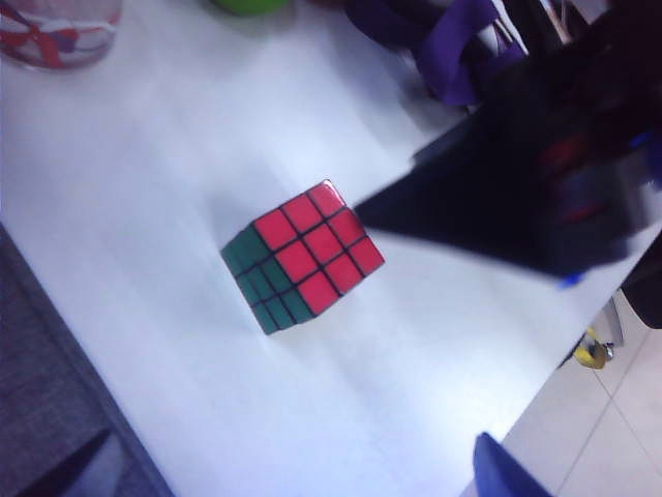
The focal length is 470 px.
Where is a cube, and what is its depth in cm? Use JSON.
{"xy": [306, 253], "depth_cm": 23.6}
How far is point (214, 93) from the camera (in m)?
0.308
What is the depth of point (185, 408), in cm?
23.9
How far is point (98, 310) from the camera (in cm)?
23.3
